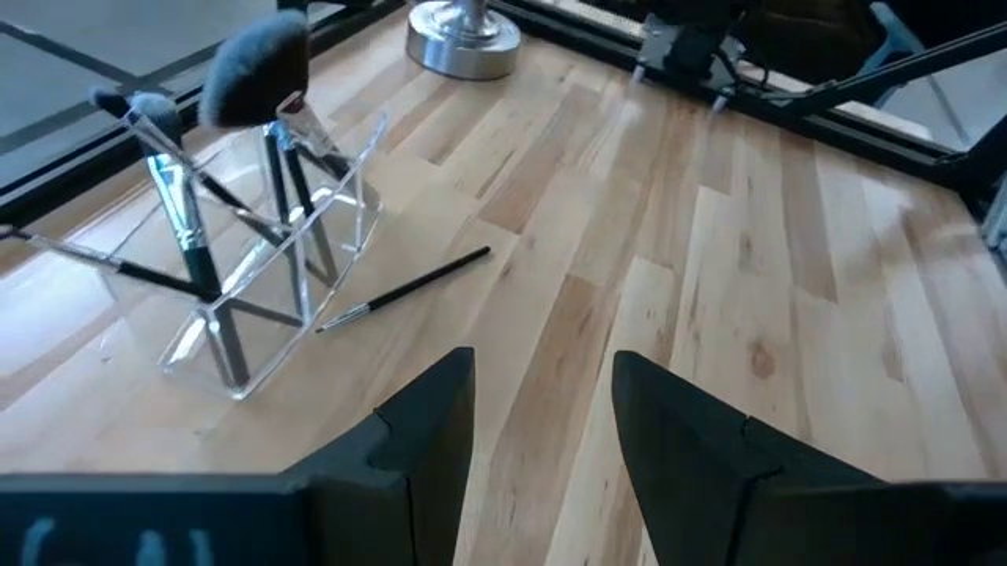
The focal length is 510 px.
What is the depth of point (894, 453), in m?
0.331
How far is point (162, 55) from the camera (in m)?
1.920
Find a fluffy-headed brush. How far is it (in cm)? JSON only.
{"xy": [260, 73], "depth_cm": 24.7}
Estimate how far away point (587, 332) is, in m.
0.348
